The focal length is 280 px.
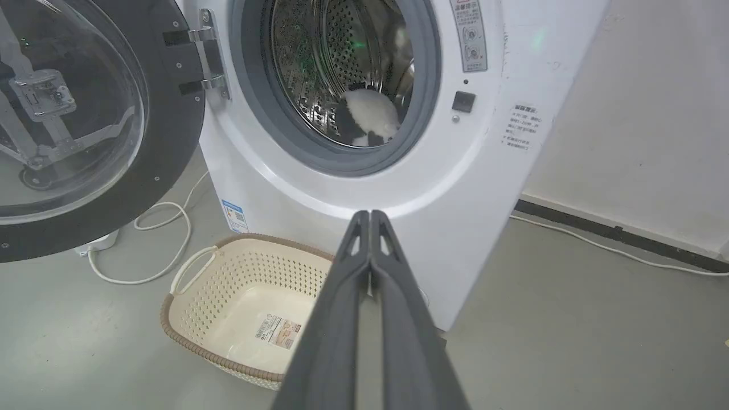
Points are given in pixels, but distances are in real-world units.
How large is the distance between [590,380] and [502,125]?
1.902ft

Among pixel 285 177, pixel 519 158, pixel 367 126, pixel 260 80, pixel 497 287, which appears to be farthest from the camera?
pixel 497 287

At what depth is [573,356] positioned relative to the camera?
1.855 feet

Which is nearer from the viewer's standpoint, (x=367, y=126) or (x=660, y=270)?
(x=367, y=126)

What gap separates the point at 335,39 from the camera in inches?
28.28

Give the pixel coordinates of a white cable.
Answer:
[189,227]

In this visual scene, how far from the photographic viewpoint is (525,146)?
0.304 meters

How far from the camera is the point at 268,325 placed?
23.26 inches

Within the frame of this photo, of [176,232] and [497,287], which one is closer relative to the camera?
[497,287]

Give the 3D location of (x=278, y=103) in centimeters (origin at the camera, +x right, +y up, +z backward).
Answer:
(-15.8, 18.7, -52.3)

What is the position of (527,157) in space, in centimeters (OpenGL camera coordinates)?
(18.6, 5.1, -31.0)

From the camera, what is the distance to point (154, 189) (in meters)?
0.468

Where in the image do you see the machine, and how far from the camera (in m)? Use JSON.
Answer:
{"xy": [400, 188], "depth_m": 0.438}

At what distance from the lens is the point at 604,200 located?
77.5 centimetres

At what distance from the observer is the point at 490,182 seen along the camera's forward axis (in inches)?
13.67

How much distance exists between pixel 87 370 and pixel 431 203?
720 millimetres

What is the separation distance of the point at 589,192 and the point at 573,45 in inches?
28.55

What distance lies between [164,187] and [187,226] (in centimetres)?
38.9

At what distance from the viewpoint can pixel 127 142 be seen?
14.41 inches
